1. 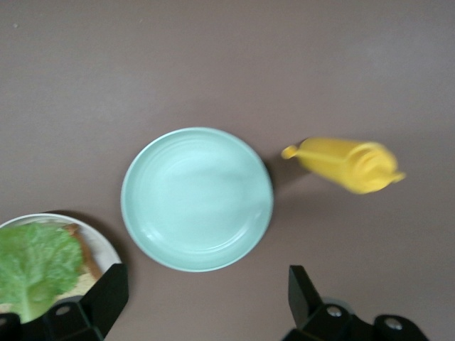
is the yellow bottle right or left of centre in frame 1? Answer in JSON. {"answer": "right"}
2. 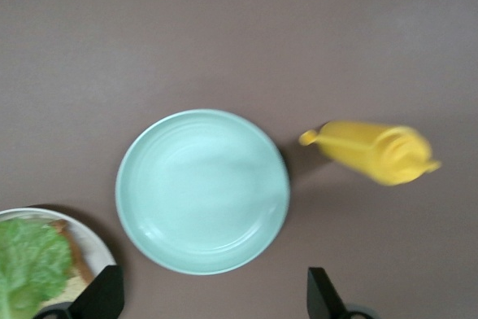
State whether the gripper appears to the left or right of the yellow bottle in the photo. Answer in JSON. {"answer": "left"}
